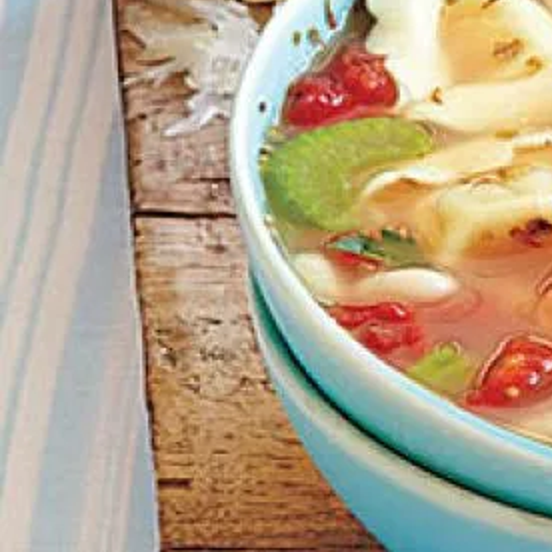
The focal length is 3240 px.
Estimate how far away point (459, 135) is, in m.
0.516
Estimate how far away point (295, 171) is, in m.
0.500
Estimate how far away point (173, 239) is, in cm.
57.7
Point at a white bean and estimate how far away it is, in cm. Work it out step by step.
Location: (405, 287)
Edge pixels: (351, 291), (459, 283)
Apparent size = √((459 − 351)² + (291 − 283)²) = 108 px
True size ≈ 1.6 cm
Depth = focal length × true size ÷ apparent size = 3240 × 1.6 ÷ 108 = 48.0 cm
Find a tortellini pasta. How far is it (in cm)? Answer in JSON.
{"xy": [475, 51], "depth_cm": 53.1}
